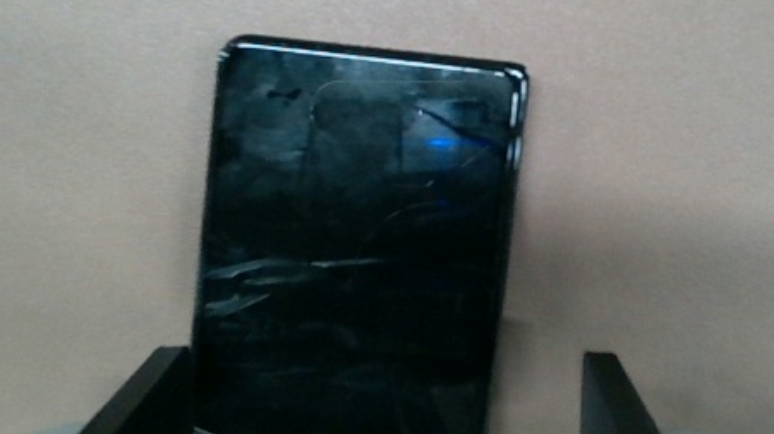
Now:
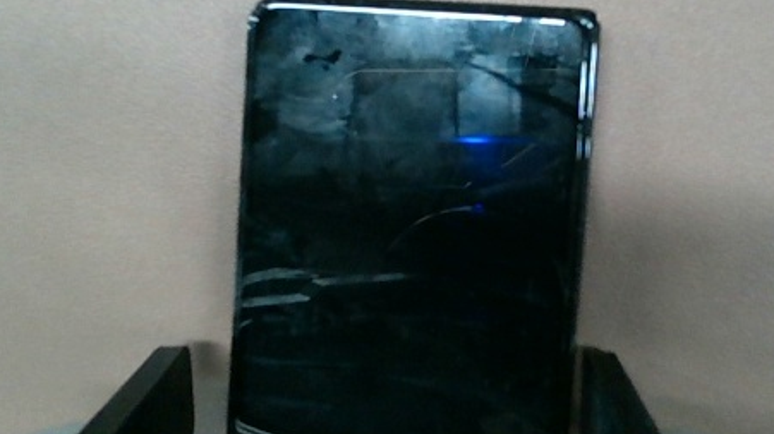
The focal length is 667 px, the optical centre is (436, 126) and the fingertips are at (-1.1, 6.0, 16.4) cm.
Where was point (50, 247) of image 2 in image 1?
[23, 253]
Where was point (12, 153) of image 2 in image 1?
out of view
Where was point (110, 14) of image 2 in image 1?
[89, 42]
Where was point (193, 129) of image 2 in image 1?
[162, 150]
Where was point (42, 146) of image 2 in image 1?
[19, 160]
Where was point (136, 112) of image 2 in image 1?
[110, 132]
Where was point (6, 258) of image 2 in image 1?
out of view
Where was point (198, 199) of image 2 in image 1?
[164, 214]
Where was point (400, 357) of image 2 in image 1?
[344, 362]
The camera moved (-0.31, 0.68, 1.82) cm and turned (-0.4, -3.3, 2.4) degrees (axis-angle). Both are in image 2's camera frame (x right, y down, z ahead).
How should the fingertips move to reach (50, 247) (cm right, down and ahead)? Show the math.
Same point in image 1: (23, 253)
Lens distortion: small
With the camera's turn undone = (23, 253) rotated by (0.4, 3.3, -2.4) degrees = (80, 260)
Disparity in x = 80 − 50 = 30 px
Pixels from centre = 80 − 436 = -356 px
Depth = (focal length × move right − pixels from centre × move ahead) ÷ disparity = (667 × (-0.31) − (-356) × 1.82) ÷ 30 = (-206.77 − (-647.92)) ÷ 30 = 441.15 ÷ 30 = 14.7 cm
Right of the camera = (x − centre x) × depth ÷ focal length = (50 − 436) × 14.7 ÷ 667 = -8.5 cm
Down from the camera = (y − centre y) × depth ÷ focal length = (247 − 126) × 14.7 ÷ 667 = 2.7 cm
From the fingertips = (right, down, depth) − fingertips = (-8.5, 2.7, 14.7) − (-1.1, 6.0, 16.4) = (-7.4, -3.3, -1.7) cm
Would the fingertips close on that exact spot? no
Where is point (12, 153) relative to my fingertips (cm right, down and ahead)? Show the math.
Same point in image 1: out of view, so can't triangulate
Depth by eye ≈ 15.3 cm
Right of the camera ≈ -9.9 cm
Down from the camera ≈ 0.6 cm
From the fingertips = (right, down, depth) − fingertips = (-9.9, 0.6, 15.3) − (-1.1, 6.0, 16.4) = (-8.8, -5.4, -1.1) cm
Would the fingertips close on that exact spot? no
